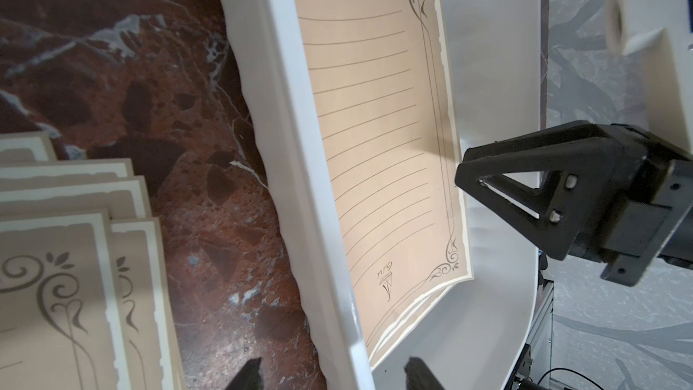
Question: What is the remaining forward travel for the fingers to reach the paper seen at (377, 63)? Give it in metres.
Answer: Along the gripper's pointing direction, the paper seen at (377, 63) lies ahead of the fingertips by 0.158 metres.

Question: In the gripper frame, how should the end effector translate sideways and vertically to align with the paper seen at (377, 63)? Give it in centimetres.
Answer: The alignment correction needed for the paper seen at (377, 63) in the gripper's frame is 3.1 centimetres to the right and 9.5 centimetres up.

